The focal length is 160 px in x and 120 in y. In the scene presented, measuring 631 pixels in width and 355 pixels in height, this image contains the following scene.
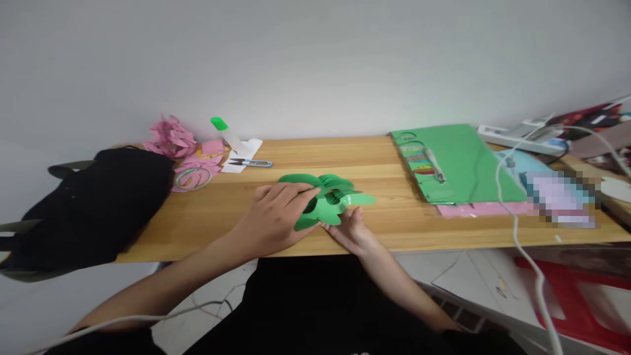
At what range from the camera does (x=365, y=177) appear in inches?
14.98

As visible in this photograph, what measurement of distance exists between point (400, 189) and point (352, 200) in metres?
0.156

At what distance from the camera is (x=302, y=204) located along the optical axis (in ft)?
0.612

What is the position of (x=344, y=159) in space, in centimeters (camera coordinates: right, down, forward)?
(8.2, -6.8, 41.7)

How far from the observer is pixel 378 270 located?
23.5cm

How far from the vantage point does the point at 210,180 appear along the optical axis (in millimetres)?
378

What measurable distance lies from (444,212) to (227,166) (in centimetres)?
51.9

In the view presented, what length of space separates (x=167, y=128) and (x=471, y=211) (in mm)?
705

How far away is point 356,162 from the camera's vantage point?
0.408 m

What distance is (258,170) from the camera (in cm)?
39.6

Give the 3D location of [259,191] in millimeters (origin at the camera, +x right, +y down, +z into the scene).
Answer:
(-69, 22, 199)

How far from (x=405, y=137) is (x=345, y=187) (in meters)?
0.322

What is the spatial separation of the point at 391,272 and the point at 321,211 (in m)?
0.155

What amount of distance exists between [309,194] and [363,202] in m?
0.127

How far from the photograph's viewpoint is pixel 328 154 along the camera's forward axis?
0.428m

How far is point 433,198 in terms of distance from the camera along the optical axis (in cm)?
32.4

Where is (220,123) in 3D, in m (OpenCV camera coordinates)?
(-0.193, -0.152, 0.324)

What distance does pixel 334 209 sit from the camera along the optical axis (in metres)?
0.262
